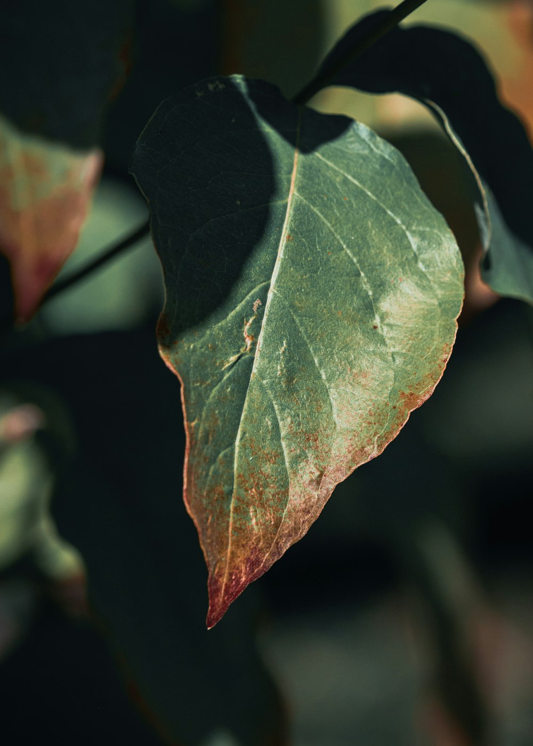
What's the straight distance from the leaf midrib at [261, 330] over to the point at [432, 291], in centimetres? about 2.6 cm
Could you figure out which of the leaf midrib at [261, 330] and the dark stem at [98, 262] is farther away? the dark stem
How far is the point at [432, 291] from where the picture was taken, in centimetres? about 13.7 cm
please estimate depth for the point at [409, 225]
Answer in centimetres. about 14.2 cm
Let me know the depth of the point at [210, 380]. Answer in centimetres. about 12.5 cm
